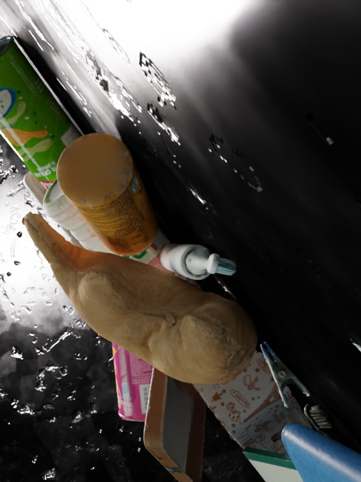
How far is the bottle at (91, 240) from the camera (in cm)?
64.1
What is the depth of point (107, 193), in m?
0.48
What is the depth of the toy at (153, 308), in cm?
52.9
